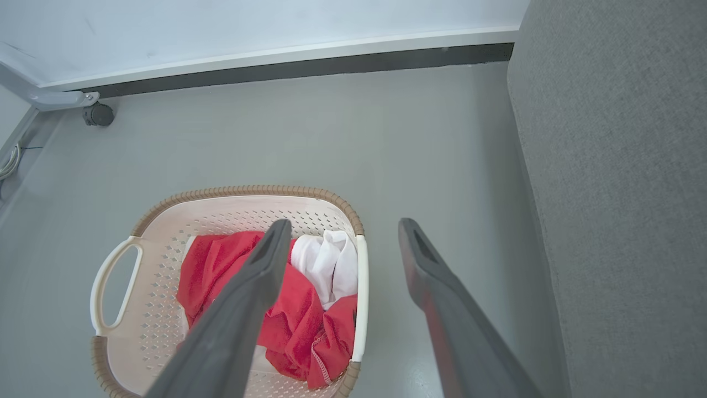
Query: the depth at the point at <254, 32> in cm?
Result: 51.2 cm
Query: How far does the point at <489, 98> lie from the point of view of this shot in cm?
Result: 45.8 cm
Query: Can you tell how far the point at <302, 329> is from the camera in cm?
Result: 25.7 cm
